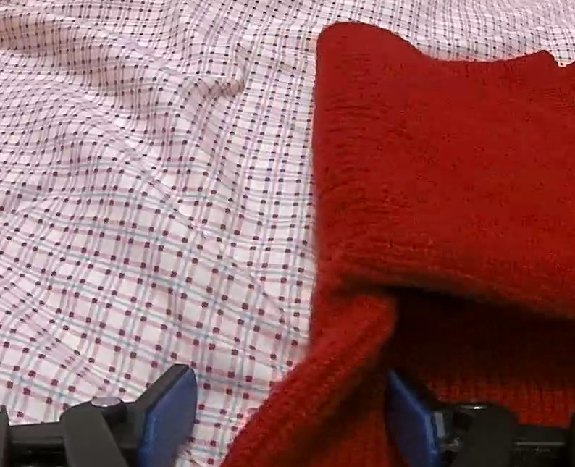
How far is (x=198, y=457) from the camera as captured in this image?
0.138 m

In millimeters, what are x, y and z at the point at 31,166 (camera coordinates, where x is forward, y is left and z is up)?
(220, 112, 30)

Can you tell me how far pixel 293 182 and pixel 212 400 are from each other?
0.104 metres

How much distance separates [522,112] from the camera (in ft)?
0.795

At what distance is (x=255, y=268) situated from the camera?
0.631 feet

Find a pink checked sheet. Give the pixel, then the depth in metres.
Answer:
(36, 124), 0.237 metres

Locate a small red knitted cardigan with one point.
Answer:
(543, 204)

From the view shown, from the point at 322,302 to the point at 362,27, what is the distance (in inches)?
7.56

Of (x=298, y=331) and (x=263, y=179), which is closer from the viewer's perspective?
(x=298, y=331)

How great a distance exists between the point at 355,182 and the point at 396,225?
0.028m

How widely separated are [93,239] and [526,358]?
0.504 feet

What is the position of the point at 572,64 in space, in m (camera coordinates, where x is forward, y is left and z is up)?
(0.311, -0.187, 0.113)

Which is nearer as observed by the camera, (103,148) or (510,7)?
(103,148)

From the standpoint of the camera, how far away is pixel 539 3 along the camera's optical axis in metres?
0.408

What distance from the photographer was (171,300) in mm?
174

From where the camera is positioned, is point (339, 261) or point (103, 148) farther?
point (103, 148)

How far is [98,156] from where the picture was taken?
0.211 metres

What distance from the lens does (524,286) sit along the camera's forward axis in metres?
0.141

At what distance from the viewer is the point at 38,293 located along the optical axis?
175mm
